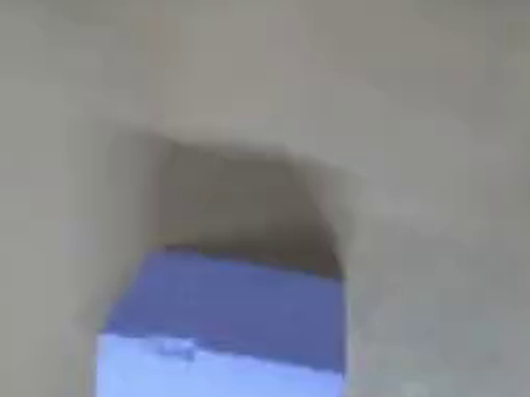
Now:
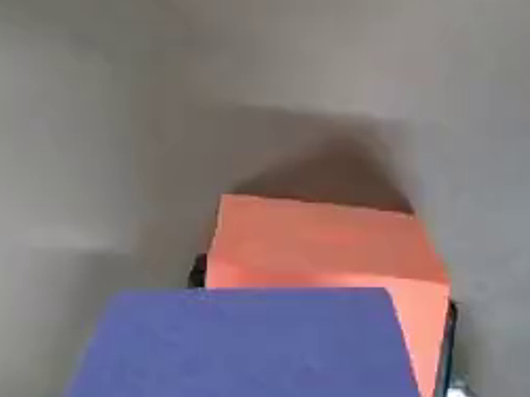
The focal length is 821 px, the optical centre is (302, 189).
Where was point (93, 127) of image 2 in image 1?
[63, 314]
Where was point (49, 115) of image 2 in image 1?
[24, 289]
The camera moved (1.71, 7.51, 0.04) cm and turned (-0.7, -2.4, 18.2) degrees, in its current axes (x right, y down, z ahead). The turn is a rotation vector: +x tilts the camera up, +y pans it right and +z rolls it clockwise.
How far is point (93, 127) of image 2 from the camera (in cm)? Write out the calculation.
In image 1: (63, 314)
Lens distortion: small
Corrected for the turn = (63, 314) rotated by (0.7, 2.4, -18.2) degrees = (148, 365)
Disparity in y = 365 − 127 = 238 px
Pixels from centre = 365 − 189 = 176 px
Depth = (focal length × move down − pixels from centre × move ahead) / disparity = (821 × 7.51 − 176 × 0.04) / 238 = (6165.71 − 7.04) / 238 = 6158.67 / 238 = 25.9 cm
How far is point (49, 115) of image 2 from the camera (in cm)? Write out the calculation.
In image 1: (24, 289)
Lens distortion: small
Corrected for the turn = (24, 289) rotated by (0.7, 2.4, -18.2) degrees = (104, 353)
Disparity in y = 353 − 115 = 238 px
Pixels from centre = 353 − 189 = 164 px
Depth = (focal length × move down − pixels from centre × move ahead) / disparity = (821 × 7.51 − 164 × 0.04) / 238 = (6165.71 − 6.56) / 238 = 6159.15 / 238 = 25.9 cm
